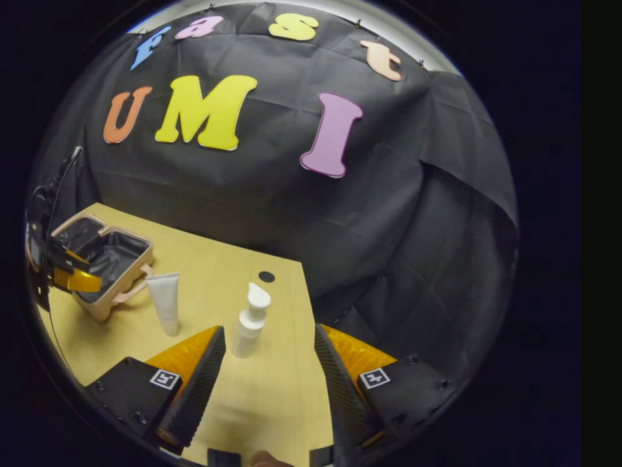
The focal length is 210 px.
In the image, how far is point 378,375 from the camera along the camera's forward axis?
2.72 inches

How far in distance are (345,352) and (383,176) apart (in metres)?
0.686

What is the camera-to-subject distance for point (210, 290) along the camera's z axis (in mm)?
470

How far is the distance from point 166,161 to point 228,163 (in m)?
0.235

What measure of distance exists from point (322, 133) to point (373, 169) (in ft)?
0.721

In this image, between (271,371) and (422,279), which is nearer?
(271,371)

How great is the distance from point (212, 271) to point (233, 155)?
1.354 ft

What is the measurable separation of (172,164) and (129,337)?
2.005 feet

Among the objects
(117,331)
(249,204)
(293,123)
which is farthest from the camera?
(249,204)

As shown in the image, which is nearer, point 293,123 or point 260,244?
point 293,123

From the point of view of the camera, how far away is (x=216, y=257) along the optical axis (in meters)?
0.609

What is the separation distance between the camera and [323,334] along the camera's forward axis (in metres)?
0.125

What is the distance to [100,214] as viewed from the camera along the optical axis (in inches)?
20.13

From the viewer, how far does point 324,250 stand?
2.495 feet

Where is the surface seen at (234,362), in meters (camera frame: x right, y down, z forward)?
(-0.136, 0.292, 0.307)

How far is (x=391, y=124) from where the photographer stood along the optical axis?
589mm

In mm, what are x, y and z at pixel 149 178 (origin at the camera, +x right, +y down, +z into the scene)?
(-566, -235, 541)

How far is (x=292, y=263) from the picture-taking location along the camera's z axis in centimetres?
73.4

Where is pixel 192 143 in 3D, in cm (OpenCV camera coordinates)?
(-37.3, -34.3, 52.6)

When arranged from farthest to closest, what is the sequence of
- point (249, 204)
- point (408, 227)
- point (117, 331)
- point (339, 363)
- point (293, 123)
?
point (408, 227) > point (249, 204) > point (293, 123) > point (117, 331) > point (339, 363)

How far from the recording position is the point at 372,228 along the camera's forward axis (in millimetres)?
743

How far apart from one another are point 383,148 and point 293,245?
51.1 cm

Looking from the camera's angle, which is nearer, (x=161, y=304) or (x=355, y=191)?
(x=161, y=304)
